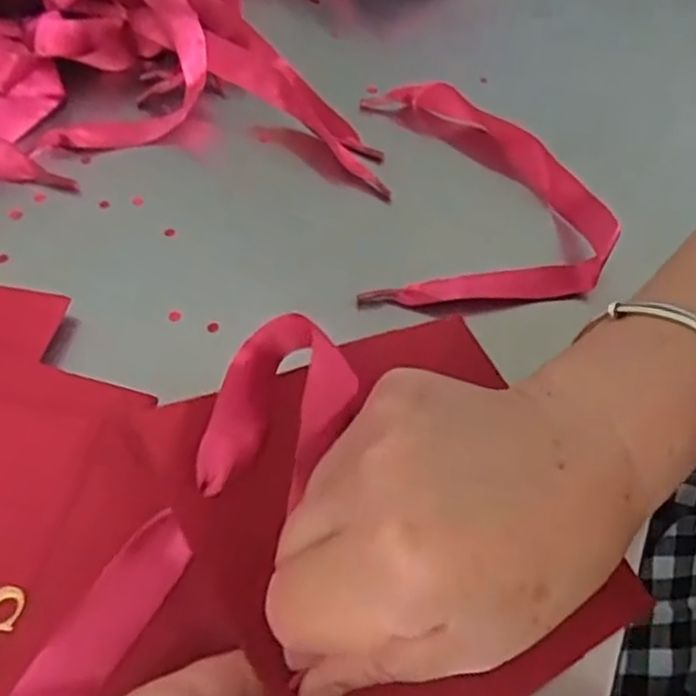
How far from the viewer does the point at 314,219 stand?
1.460 feet

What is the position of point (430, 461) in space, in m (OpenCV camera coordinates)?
(0.023, 0.029, 0.186)

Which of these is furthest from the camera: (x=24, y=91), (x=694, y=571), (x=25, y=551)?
(x=24, y=91)

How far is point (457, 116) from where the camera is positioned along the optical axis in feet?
1.31

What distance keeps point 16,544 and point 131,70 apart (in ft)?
0.93

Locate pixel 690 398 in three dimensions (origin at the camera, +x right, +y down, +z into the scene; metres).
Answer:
(0.106, 0.016, 0.202)

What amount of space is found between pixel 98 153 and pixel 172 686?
27.8cm

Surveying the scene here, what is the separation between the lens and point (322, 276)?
1.521 ft

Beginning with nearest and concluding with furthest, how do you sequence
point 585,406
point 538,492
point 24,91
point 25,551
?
point 538,492 < point 585,406 < point 25,551 < point 24,91

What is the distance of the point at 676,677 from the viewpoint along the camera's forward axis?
1.080 feet

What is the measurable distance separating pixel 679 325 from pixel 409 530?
0.387ft

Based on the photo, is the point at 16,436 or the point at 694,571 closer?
the point at 16,436

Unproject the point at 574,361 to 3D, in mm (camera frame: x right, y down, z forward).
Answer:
(76, 4, 225)

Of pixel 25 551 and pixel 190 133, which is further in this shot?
pixel 190 133

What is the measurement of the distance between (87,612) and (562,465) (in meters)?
0.15

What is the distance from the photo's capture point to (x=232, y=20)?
412 millimetres

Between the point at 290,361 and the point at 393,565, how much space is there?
0.13 meters

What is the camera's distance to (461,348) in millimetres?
301

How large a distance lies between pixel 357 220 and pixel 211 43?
13.1cm

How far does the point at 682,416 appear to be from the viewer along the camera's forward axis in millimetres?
200

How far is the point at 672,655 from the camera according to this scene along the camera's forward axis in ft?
1.11

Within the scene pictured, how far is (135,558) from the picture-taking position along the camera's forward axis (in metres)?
0.24

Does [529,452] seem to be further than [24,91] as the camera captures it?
No
